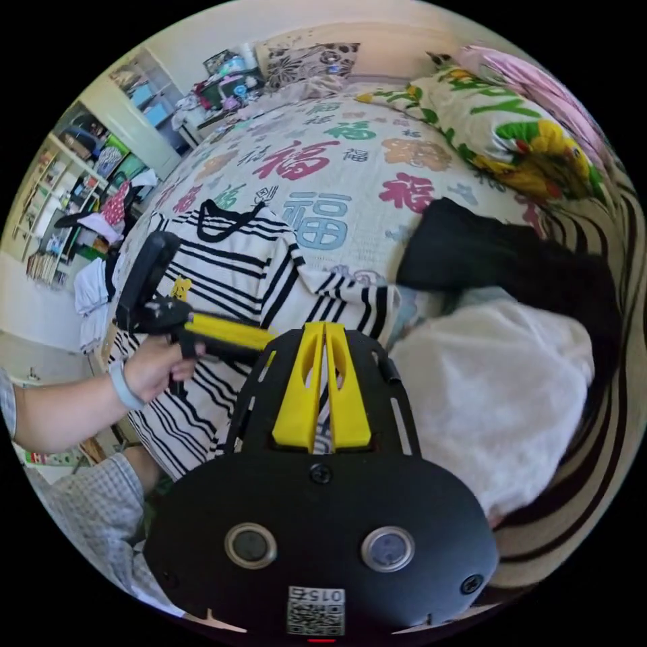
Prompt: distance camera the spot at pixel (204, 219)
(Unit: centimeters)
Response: 40.0 cm.

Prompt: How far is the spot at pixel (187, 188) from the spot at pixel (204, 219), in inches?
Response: 14.5 in.

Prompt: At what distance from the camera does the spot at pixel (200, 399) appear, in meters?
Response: 0.306 m.

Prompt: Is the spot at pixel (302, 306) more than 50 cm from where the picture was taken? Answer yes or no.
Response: No.

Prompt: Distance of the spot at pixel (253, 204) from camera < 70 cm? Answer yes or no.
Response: Yes.

